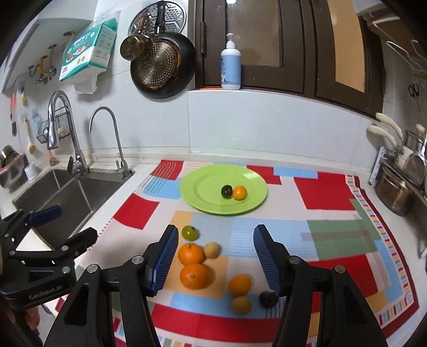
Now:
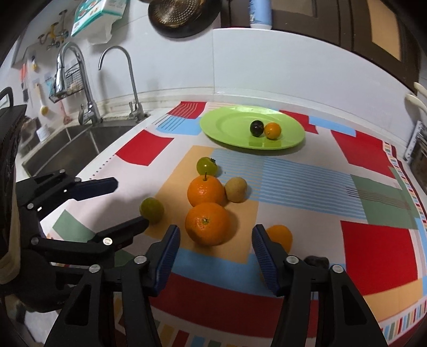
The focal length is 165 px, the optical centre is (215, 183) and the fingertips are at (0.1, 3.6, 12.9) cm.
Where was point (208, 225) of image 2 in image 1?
[195, 279]
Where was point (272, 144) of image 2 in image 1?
[239, 207]
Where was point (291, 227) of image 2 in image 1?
[253, 274]
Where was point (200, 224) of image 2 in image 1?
[190, 278]
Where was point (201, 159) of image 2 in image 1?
[184, 228]
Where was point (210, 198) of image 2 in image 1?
[195, 261]
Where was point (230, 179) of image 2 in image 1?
[207, 244]
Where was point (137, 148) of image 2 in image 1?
[131, 212]
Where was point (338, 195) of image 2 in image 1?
[293, 242]
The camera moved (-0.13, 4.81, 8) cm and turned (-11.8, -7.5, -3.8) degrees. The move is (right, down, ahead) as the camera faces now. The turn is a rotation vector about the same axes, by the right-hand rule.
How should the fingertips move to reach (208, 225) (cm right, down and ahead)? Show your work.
In image 1: (195, 279)
Lens distortion: too large to triangulate
Depth by eye ≈ 13.3 cm
Right of the camera = (x - centre x) × depth / focal length = (208 - 215) × 13.3 / 165 = -0.6 cm
Down from the camera = (y - centre y) × depth / focal length = (225 - 183) × 13.3 / 165 = 3.4 cm
From the fingertips = (right, down, depth) - fingertips = (-0.6, 3.4, 13.3) - (0.1, 3.6, 12.9) = (-0.7, -0.2, 0.4) cm
Between the fingers? yes
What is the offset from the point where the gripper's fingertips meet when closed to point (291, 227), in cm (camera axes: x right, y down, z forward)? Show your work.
In image 1: (253, 274)
Lens distortion: too large to triangulate
Depth by eye ≈ 16.2 cm
Right of the camera ≈ 8.3 cm
Down from the camera ≈ 4.7 cm
From the fingertips = (right, down, depth) - fingertips = (8.3, 4.7, 16.2) - (0.1, 3.6, 12.9) = (8.2, 1.1, 3.3) cm
Between the fingers? no
